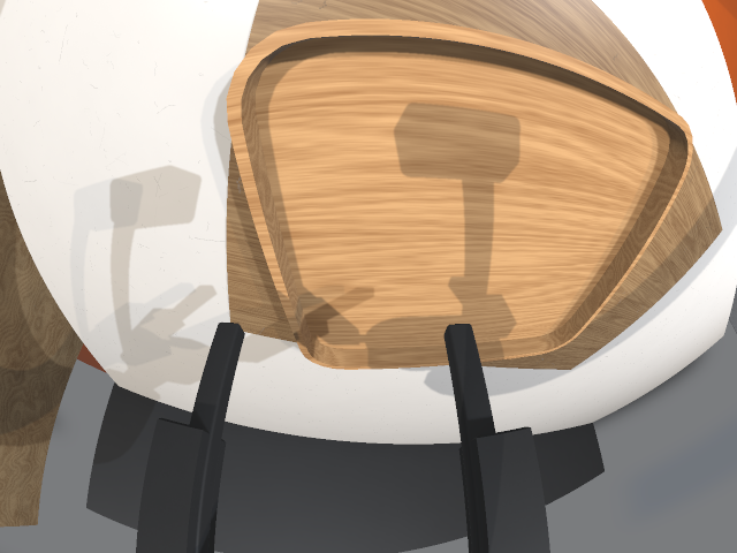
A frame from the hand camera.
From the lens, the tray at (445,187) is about 12.4 centimeters away.
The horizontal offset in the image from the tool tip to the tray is 4.7 centimeters right.
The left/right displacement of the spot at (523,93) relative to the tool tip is 7.6 centimeters right.
